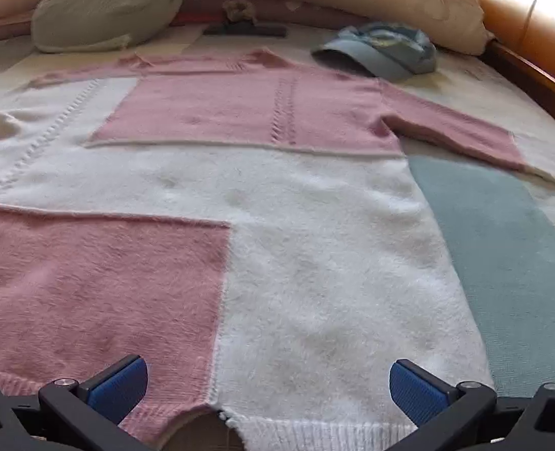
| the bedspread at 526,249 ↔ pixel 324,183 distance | 17.2 centimetres |
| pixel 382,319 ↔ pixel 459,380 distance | 5.3 centimetres |
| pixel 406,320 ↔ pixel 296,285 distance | 6.4 centimetres |
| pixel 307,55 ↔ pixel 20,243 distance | 51.7 centimetres |
